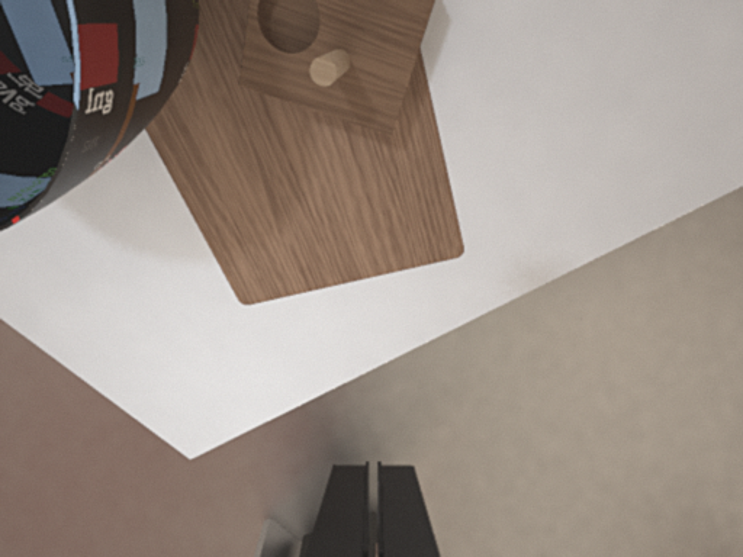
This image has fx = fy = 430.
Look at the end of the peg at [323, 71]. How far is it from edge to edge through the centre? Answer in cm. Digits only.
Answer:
1.4
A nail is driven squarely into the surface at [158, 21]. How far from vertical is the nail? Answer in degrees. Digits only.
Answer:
82
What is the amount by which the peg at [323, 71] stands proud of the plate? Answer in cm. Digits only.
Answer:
6.2
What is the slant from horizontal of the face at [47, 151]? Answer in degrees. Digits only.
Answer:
78
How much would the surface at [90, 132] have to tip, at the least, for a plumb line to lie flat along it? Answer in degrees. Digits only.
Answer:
2
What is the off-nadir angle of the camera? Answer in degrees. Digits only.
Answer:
31
